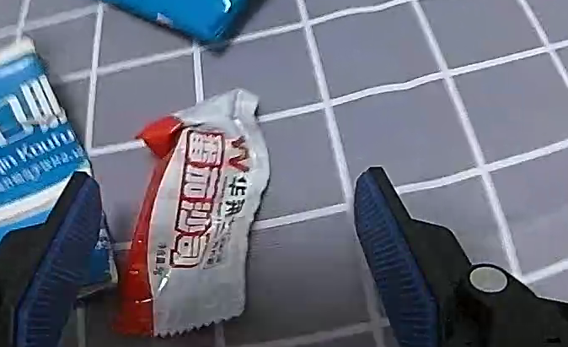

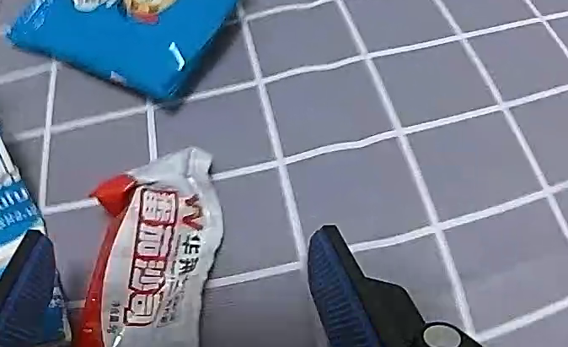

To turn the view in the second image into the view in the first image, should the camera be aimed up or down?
down
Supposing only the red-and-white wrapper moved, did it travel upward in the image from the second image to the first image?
yes
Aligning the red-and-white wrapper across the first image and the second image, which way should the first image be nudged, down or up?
down
